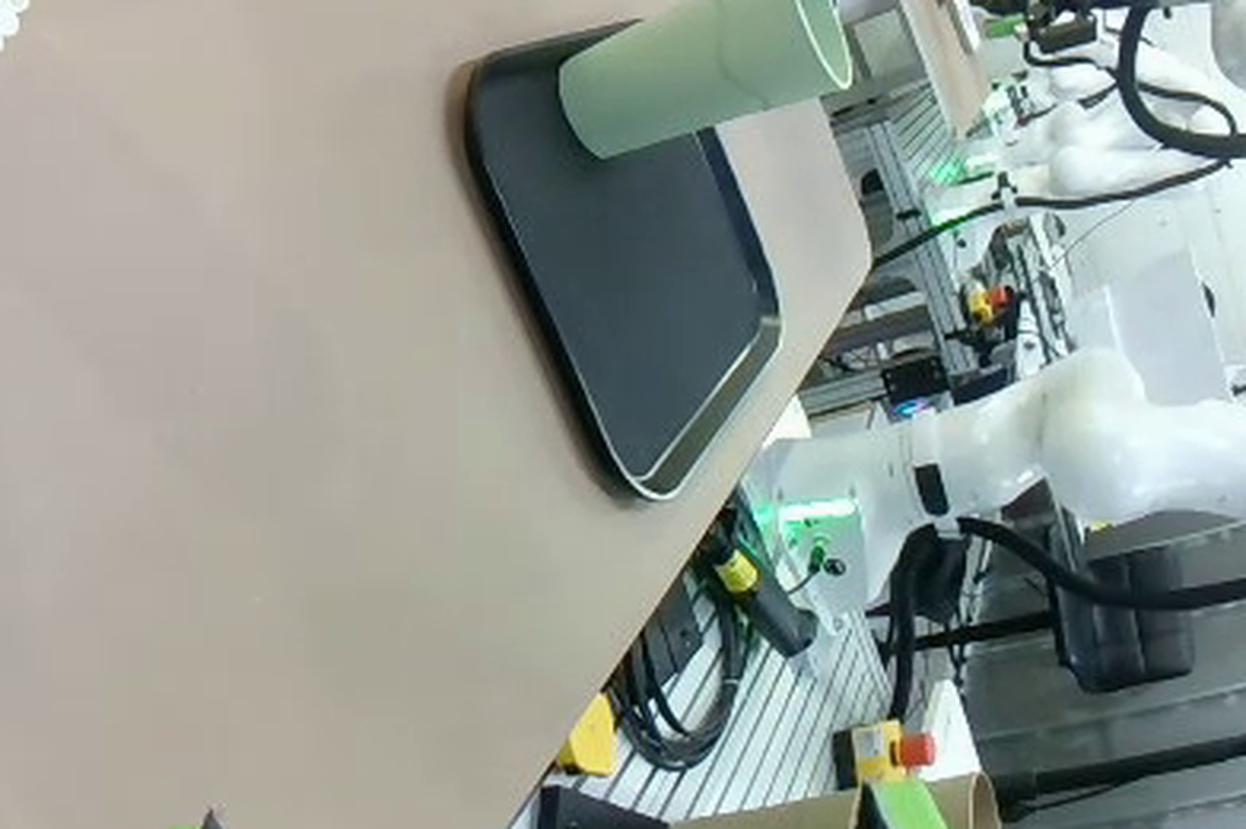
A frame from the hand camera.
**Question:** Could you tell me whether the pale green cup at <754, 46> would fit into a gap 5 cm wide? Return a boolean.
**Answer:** False

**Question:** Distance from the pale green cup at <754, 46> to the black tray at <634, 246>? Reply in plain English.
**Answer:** The distance separating the black tray at <634, 246> and the pale green cup at <754, 46> is roughly 16.3 cm.

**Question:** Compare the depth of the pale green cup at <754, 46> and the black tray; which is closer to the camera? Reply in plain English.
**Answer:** Measured from the camera, the closer of the pale green cup at <754, 46> and the black tray is the pale green cup.

